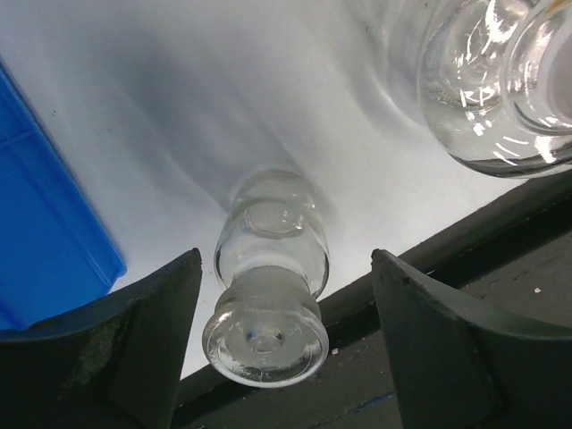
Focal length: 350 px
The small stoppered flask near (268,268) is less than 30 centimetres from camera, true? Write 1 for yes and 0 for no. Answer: 1
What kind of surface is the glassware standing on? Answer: A pale grey, smooth surface
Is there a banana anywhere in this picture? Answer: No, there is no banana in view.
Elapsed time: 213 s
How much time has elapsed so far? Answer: 213 s
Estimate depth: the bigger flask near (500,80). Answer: It's roughly 10.0 centimetres from the lens.
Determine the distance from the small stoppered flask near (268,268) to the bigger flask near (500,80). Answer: 9.1 centimetres or so.
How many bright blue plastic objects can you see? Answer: There is one bright blue plastic object.
